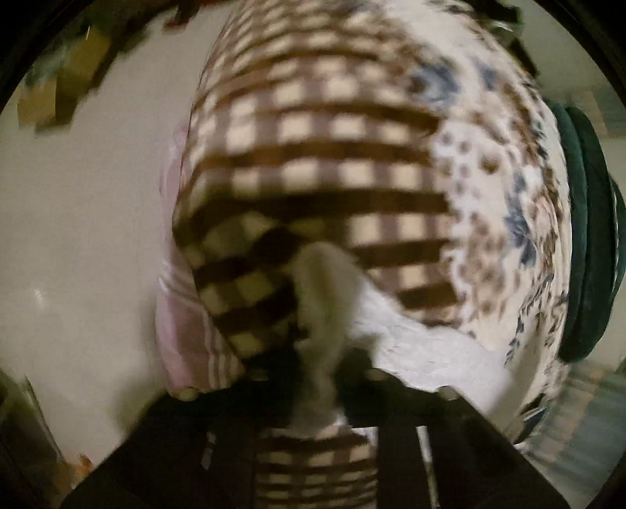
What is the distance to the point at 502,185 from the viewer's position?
0.505ft

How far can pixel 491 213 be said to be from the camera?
15.1 centimetres

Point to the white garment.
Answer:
[325,298]

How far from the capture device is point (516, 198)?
0.164 m

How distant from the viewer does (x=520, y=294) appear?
182 mm

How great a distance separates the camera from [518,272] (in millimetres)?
173

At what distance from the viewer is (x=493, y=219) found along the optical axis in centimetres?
15.2

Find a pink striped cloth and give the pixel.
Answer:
[184,325]

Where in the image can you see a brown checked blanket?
[313, 157]

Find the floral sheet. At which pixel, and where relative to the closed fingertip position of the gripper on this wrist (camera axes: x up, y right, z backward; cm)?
(509, 196), offset (9.7, 17.5, -2.7)

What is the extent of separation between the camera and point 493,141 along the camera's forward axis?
15.3 centimetres
